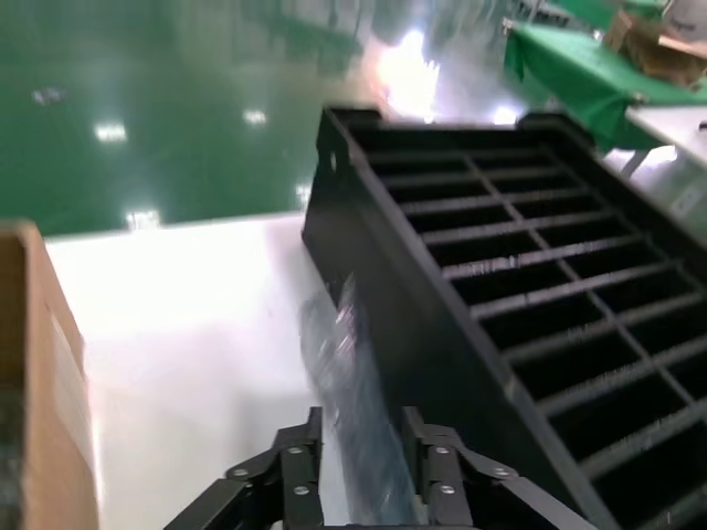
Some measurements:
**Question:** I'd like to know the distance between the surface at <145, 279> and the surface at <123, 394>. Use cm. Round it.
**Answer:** About 12 cm apart.

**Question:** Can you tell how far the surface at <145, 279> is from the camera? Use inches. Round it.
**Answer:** Maybe 16 in.

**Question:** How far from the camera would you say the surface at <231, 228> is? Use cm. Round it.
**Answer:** Estimated at 49 cm.

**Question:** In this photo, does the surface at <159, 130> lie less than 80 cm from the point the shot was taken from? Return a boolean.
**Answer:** false

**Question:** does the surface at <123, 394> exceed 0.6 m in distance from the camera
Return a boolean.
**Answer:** false

